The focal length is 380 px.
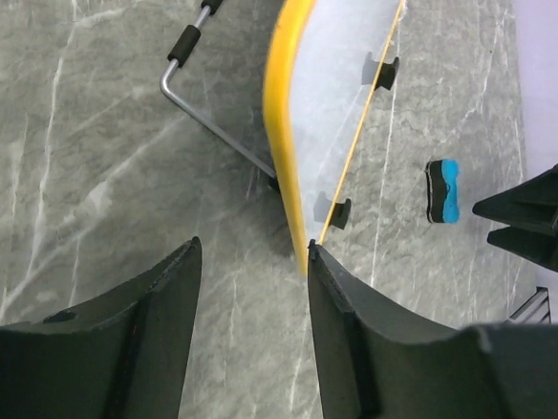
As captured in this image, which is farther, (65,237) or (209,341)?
(209,341)

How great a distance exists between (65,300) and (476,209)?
38.0 cm

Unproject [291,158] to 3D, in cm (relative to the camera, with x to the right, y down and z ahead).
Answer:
(0.4, -1.6, 11.6)

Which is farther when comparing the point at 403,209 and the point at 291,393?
the point at 403,209

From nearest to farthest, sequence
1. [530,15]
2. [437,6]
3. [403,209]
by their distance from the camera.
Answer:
[403,209], [437,6], [530,15]

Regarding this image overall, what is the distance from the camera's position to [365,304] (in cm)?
8.9

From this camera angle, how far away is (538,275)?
0.71m

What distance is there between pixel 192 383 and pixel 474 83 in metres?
0.52

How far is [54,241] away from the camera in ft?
0.61

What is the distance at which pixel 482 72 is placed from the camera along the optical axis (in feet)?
1.79

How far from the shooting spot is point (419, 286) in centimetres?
41.6

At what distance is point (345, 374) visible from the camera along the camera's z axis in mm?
81

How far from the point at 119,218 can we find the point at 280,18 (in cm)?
15.8

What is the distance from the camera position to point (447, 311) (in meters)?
0.46

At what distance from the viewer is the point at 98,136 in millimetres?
201

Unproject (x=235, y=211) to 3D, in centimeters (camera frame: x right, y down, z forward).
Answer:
(-3.0, 0.2, 25.8)

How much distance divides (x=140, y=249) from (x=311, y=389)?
18.6 centimetres

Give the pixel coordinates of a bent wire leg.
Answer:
[185,45]
